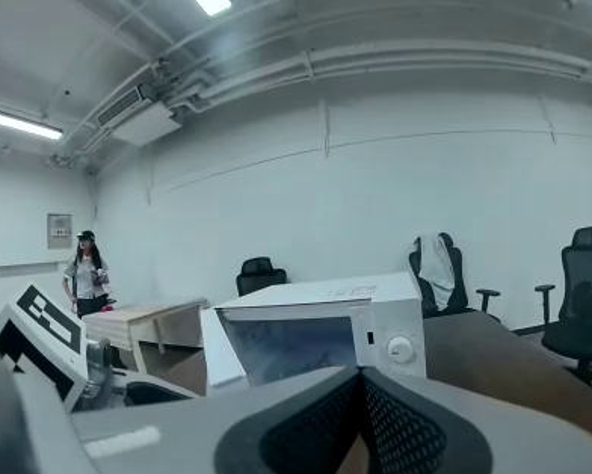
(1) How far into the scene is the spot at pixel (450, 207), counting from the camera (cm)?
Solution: 175.1 cm.
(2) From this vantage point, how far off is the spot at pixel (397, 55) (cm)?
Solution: 158.3 cm.
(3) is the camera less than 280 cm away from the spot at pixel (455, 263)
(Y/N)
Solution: Y.
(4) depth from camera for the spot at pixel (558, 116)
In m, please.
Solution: 1.293 m.
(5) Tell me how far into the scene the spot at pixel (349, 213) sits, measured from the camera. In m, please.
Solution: 2.115 m.
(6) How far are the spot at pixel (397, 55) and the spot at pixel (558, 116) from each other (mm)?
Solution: 1918 mm.
